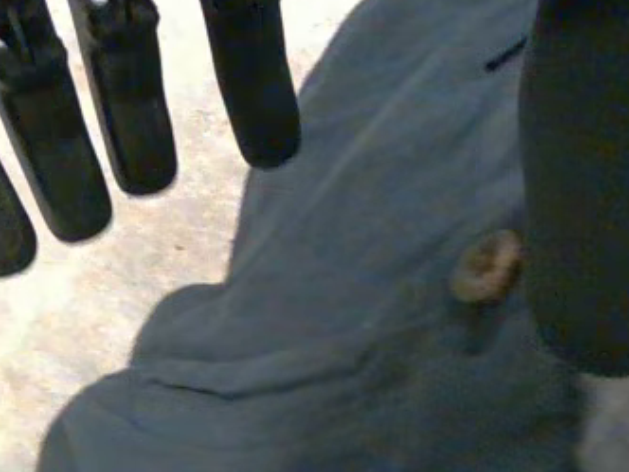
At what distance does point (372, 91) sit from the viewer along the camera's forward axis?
0.970 feet

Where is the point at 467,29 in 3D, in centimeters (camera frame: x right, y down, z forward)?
(4.9, -6.7, 26.2)

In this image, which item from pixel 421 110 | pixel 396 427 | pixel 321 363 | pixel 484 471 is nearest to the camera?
pixel 484 471

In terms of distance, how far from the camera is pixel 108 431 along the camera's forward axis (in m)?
0.256

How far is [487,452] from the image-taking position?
5.37 inches

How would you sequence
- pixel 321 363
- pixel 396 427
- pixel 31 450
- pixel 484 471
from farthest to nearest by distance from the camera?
pixel 31 450
pixel 321 363
pixel 396 427
pixel 484 471

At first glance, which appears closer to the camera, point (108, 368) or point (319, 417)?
point (319, 417)

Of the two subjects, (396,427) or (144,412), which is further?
(144,412)

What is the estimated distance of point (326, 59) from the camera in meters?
0.352

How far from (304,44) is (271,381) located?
0.306 meters

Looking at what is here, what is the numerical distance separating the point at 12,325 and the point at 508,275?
34.3 centimetres

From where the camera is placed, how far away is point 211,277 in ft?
1.486

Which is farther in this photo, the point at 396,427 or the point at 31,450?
the point at 31,450

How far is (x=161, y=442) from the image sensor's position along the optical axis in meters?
0.235

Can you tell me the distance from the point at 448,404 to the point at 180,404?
0.124 m

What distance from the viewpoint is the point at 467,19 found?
0.873 ft

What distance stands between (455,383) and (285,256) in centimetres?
12.0

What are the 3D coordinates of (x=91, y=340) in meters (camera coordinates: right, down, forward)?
(-0.134, 0.062, 0.432)

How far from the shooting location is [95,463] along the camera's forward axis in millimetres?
242

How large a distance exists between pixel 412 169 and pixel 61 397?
0.937 feet

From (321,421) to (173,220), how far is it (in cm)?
28.5

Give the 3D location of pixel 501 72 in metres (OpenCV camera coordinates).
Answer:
(0.053, -0.046, 0.230)

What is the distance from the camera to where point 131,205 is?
1.460ft
